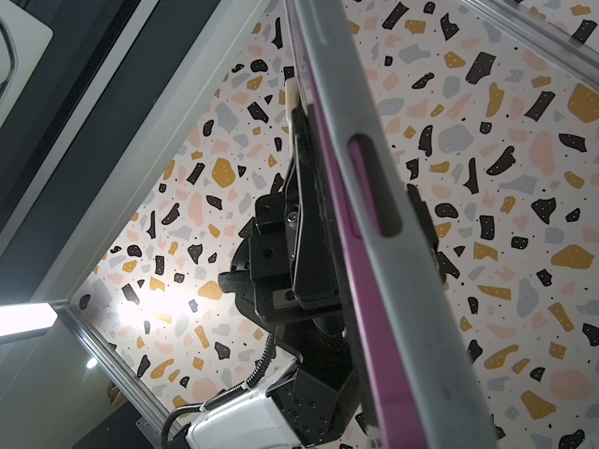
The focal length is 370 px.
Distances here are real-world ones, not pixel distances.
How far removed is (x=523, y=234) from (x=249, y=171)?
563 millimetres

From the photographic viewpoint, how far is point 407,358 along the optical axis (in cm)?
6.1

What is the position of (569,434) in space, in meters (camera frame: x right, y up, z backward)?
(0.467, -0.344, -0.634)

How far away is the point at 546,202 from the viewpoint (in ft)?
2.257

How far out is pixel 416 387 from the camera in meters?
0.060

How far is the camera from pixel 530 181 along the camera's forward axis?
2.292ft

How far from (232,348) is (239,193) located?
32.5cm

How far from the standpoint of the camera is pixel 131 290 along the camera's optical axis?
88.6 cm

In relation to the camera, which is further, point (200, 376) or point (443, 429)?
point (200, 376)

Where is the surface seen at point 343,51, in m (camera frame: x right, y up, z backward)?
(0.009, 0.034, -0.084)

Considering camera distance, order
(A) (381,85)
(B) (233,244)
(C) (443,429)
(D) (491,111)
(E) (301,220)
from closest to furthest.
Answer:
1. (C) (443,429)
2. (E) (301,220)
3. (D) (491,111)
4. (A) (381,85)
5. (B) (233,244)

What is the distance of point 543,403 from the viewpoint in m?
0.650

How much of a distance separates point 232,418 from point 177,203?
63.3 cm

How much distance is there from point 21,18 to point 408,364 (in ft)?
6.681

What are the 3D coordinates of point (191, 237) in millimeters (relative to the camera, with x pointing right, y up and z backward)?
(-255, -31, -871)

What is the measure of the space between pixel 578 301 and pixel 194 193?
2.610 ft

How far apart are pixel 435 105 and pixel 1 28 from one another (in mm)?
1700

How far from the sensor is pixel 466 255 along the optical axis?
71.6 cm

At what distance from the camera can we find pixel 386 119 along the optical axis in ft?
2.571

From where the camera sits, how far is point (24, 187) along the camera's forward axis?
1969 millimetres

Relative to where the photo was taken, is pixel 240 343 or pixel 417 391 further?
pixel 240 343

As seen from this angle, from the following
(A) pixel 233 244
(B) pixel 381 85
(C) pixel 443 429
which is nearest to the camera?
(C) pixel 443 429

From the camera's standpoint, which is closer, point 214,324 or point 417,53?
point 417,53
